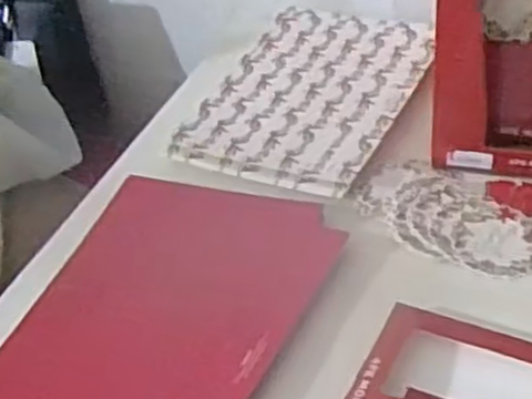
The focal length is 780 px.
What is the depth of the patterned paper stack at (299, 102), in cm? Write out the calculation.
Edge pixels: (169, 156), (431, 34)
Physical span ≈ 27.7 cm
Apparent span = sqrt((431 - 169)^2 + (156 - 34)^2) = 289 px
Depth = focal length * physical span / apparent span = 780 * 27.7 / 289 = 74.8 cm
